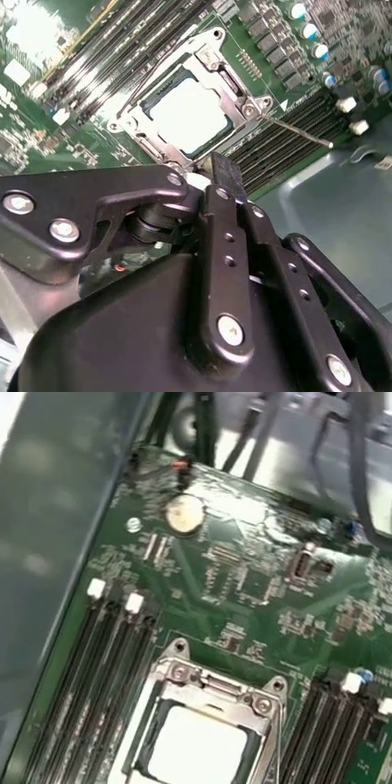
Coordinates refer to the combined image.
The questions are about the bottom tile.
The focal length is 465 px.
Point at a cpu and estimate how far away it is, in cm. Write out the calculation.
Location: (198, 750)
Edge pixels: (155, 740), (236, 771)
Apparent span = √((236 - 155)² + (771 - 740)²) = 87 px
True span ≈ 4.4 cm
Depth = focal length · true span / apparent span = 465 · 4.4 / 87 = 23.5 cm
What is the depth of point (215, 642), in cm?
24.6
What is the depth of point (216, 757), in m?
0.24
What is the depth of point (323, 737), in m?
0.24
